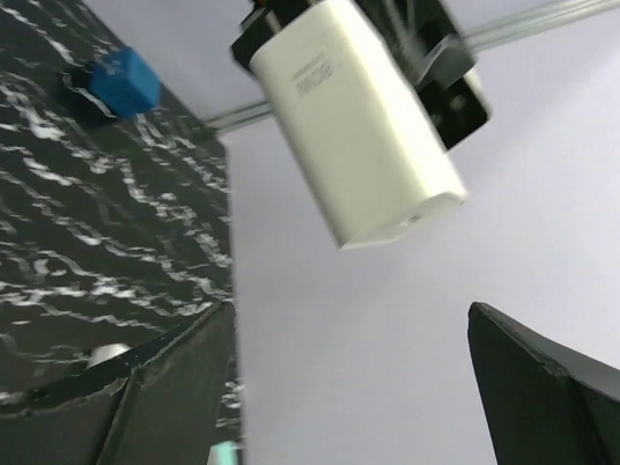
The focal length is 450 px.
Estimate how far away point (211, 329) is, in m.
0.13
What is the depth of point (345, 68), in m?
0.11
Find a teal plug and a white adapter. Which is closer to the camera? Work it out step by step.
Teal plug: pixel (222, 459), depth ~ 63.0 cm
White adapter: pixel (361, 133), depth ~ 10.5 cm
Depths: 10.5 < 63.0
Closer: white adapter
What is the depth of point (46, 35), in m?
0.54
